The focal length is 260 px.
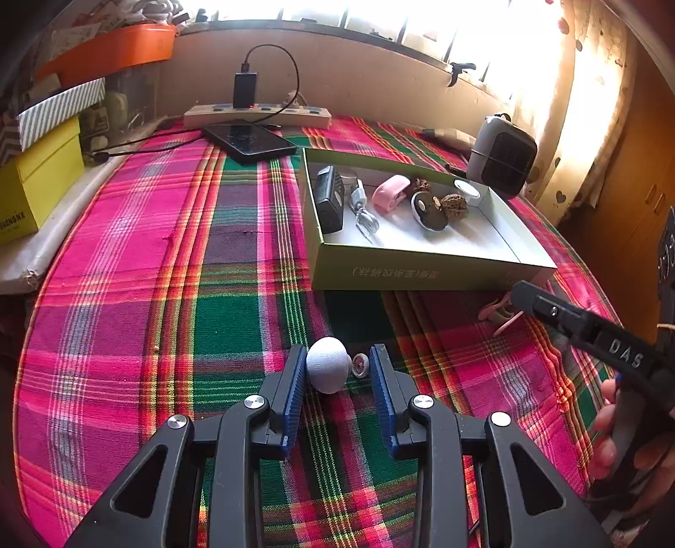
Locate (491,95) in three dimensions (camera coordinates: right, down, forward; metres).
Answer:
(0.445, -0.553, 0.497)

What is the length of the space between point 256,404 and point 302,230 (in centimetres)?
14.0

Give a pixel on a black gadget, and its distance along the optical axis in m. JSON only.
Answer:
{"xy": [329, 202], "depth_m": 0.170}

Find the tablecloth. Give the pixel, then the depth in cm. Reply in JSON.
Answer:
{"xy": [168, 295], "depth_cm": 13.1}

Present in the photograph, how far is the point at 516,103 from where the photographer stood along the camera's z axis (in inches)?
16.48

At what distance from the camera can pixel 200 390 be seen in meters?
0.104

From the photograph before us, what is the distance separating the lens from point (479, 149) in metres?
0.320

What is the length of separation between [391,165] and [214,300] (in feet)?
0.694

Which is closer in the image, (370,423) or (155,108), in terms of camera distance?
(370,423)

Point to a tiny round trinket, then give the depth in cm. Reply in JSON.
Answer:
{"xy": [359, 364], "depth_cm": 12.4}

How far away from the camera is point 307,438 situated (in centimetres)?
10.2

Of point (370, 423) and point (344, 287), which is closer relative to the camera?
point (370, 423)

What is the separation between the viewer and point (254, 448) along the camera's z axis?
63 millimetres

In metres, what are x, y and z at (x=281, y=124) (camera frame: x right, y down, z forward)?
(-0.092, -0.268, 0.360)

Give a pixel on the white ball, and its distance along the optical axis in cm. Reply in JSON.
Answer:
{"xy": [328, 364], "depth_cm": 10.6}

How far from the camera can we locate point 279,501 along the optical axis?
3.16 inches

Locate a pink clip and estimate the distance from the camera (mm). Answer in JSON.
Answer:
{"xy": [499, 314], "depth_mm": 167}

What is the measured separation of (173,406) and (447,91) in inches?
30.64

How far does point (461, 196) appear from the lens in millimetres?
239

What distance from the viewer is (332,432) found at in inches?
4.17

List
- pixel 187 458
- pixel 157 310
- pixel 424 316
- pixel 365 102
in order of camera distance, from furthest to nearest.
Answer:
pixel 365 102
pixel 424 316
pixel 157 310
pixel 187 458

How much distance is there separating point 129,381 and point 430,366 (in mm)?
165
